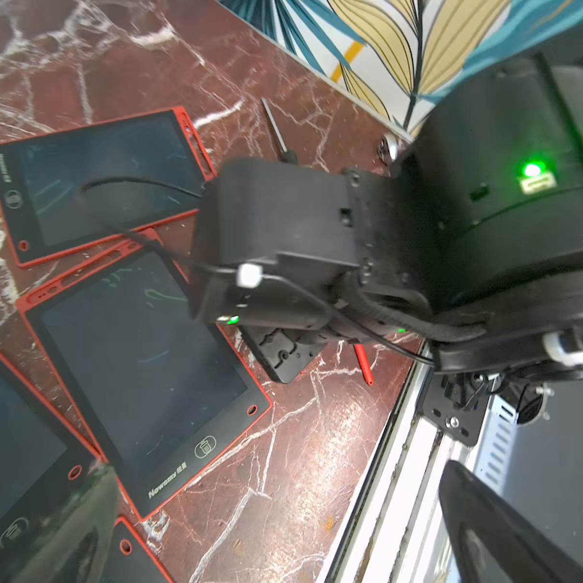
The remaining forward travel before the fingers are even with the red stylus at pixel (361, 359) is 0.229 m.
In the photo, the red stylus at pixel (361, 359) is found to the right of the gripper.
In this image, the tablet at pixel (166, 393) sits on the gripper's left.
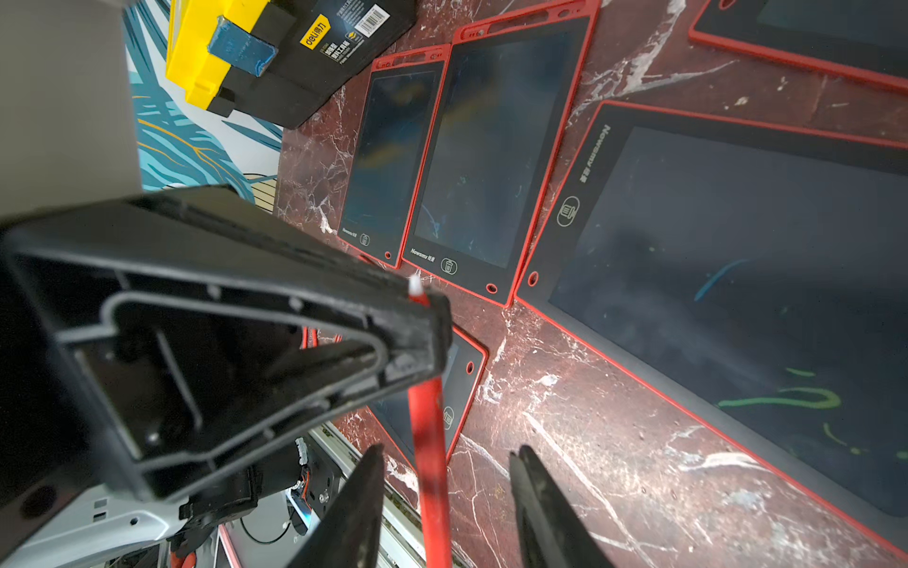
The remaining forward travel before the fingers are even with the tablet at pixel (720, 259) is 0.098 m.
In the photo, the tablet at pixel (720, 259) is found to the right of the gripper.
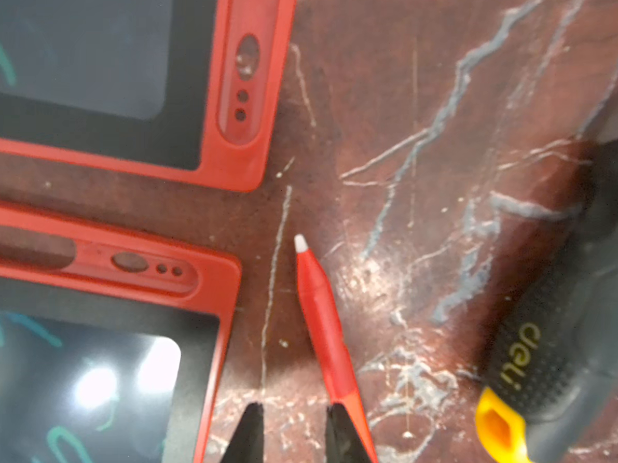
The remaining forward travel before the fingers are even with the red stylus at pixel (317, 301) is 0.014 m.
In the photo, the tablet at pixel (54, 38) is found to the left of the gripper.
